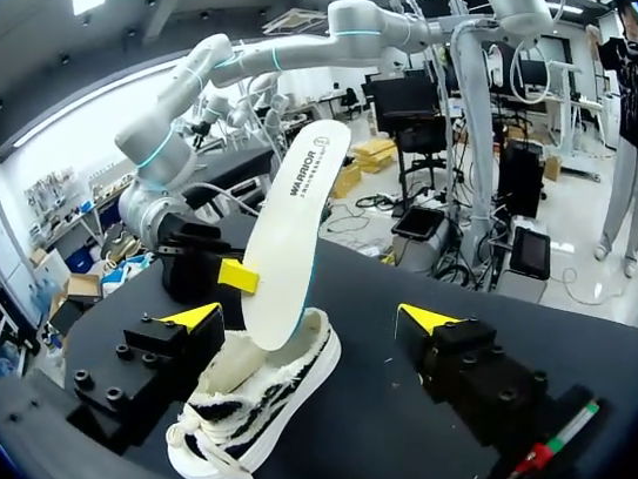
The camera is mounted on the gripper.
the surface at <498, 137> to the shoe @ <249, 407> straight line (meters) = 1.558
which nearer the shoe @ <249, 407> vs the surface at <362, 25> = shoe @ <249, 407>
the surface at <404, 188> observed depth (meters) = 1.742
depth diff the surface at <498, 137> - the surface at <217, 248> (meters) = 0.760
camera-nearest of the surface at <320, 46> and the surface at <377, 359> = surface at <377, 359>
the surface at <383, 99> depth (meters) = 1.430
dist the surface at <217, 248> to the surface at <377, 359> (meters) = 0.234
